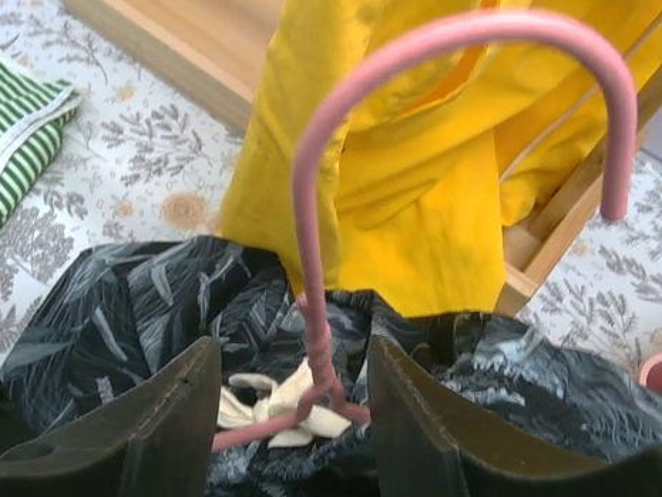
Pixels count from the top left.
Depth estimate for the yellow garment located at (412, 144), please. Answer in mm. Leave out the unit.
374
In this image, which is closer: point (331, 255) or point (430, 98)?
point (430, 98)
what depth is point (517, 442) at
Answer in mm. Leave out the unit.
81
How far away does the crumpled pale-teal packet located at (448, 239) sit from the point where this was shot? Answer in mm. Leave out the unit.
crumpled pale-teal packet not found
